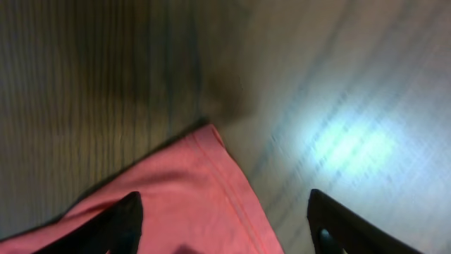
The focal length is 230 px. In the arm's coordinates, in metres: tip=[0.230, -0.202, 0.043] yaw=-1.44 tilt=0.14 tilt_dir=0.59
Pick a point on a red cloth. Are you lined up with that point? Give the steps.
Red cloth: at (206, 218)
Going straight down, the gripper lands at: (229, 153)
Gap right in the picture ≈ -0.016 m
Gap up in the picture ≈ -0.053 m
Picture right, in the arm's axes = (cos(yaw), sin(yaw)) = (cos(-1.44), sin(-1.44)) = (0.130, -0.991)
Picture up, in the arm's axes = (-sin(yaw), cos(yaw)) = (0.991, 0.130)
Move = gap right × picture right + gap up × picture up = -0.016 × (0.130, -0.991) + (-0.053) × (0.991, 0.130) = (-0.055, 0.009) m
Target = tip + move = (0.230, -0.202) + (-0.055, 0.009) = (0.175, -0.193) m
Length of the move = √((-0.055)² + 0.009²) = 0.056 m
Lined up (within 0.02 m)? 0.056 ≥ 0.02, so no
